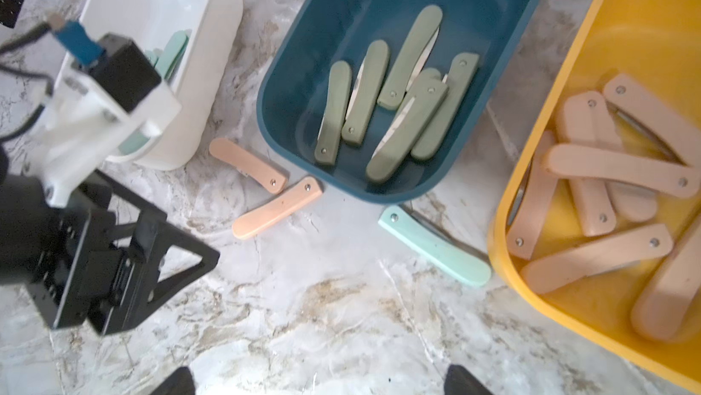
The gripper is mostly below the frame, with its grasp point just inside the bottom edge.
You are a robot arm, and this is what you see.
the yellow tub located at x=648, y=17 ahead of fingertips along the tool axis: 19.8 cm
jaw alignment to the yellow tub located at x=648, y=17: 24.7 cm to the right / 11.8 cm up
